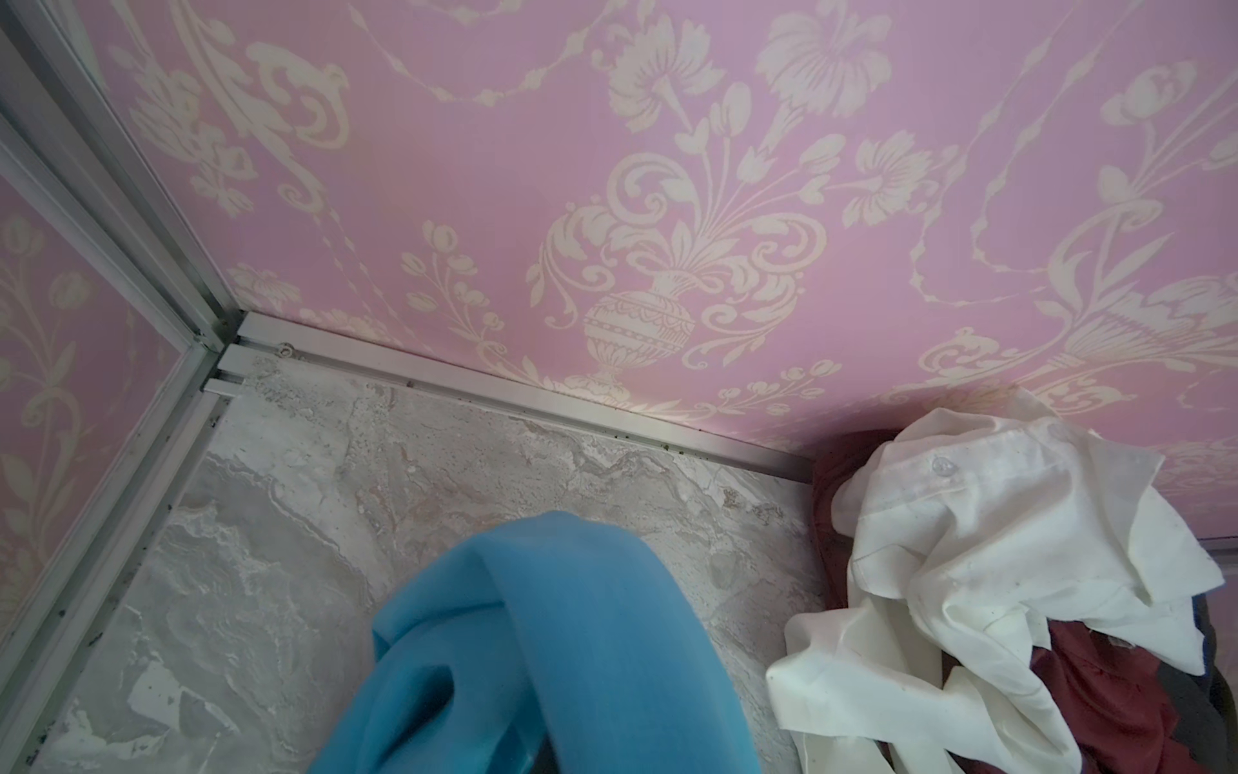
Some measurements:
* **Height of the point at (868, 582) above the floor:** 62 mm
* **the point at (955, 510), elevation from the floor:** 154 mm
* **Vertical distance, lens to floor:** 367 mm
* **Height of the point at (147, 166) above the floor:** 116 mm
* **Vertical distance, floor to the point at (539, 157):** 215 mm
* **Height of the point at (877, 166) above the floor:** 277 mm
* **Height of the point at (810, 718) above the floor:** 42 mm
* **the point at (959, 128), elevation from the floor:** 304 mm
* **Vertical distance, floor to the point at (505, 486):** 0 mm
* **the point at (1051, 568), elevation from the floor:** 178 mm
